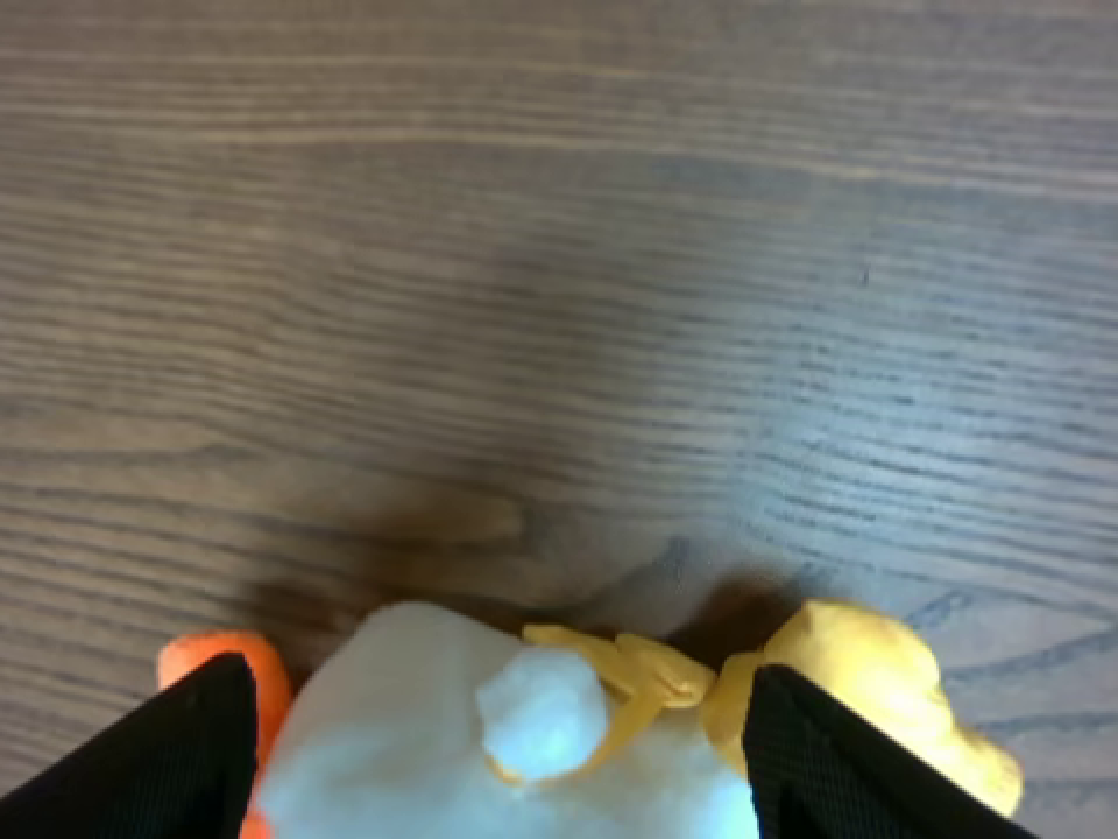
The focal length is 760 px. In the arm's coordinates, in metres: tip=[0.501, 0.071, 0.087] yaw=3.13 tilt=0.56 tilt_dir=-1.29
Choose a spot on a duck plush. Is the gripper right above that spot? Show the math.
Duck plush: pixel (506, 753)
Spot straight below the gripper: (567, 589)
Gap right in the image ≈ -0.005 m
Gap up in the image ≈ -0.018 m
Image right, in the arm's axes = (cos(yaw), sin(yaw)) = (cos(3.13), sin(3.13)) = (-1.000, 0.012)
Image up, in the arm's axes = (-sin(yaw), cos(yaw)) = (-0.012, -1.000)
Move = gap right · image right + gap up · image up = -0.005 · (-1.000, 0.012) + (-0.018) · (-0.012, -1.000) = (0.005, 0.018) m
Goal = tip + move = (0.501, 0.071) + (0.005, 0.018) = (0.506, 0.089) m
Distance to move = √(0.005² + 0.018²) = 0.019 m
Lined up (within 0.02 m)? 0.019 < 0.02, so yes
